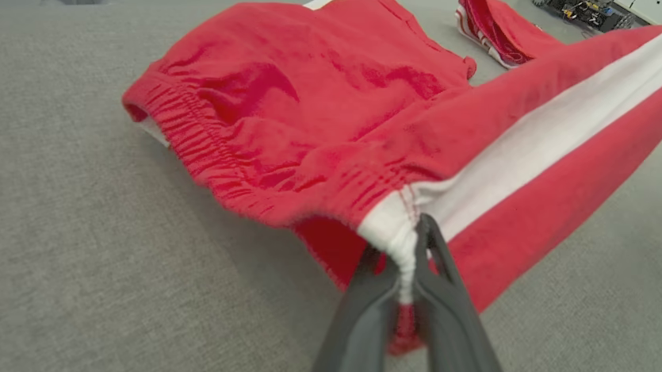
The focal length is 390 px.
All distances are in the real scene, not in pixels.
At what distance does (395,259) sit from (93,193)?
0.504 feet

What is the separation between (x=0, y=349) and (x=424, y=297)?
14.2cm

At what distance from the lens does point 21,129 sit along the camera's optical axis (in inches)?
7.91

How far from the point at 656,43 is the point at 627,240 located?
15.6 centimetres

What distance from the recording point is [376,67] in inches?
10.96

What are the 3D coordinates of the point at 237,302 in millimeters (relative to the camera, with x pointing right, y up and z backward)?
(-37, -47, -161)

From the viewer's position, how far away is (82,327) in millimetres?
144

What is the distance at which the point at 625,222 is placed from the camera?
28.2 cm

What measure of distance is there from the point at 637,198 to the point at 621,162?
0.211 m

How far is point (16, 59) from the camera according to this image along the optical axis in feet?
0.790

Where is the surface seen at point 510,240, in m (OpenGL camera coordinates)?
(0.068, -0.020, -0.137)

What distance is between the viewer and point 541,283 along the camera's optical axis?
0.211 m

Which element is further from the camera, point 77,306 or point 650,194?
point 650,194

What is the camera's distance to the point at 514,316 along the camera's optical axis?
0.624 feet

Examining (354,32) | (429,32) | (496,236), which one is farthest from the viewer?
(429,32)

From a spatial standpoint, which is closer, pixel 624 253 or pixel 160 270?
pixel 160 270

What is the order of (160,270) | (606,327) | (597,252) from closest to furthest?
(160,270), (606,327), (597,252)

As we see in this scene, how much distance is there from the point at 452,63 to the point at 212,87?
0.229 m

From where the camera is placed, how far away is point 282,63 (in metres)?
0.244

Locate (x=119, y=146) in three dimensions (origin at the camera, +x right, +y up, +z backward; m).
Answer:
(-0.102, 0.019, -0.205)

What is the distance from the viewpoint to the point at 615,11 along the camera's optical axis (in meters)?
2.310

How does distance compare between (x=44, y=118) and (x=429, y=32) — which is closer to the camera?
(x=44, y=118)

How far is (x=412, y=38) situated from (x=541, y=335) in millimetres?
268
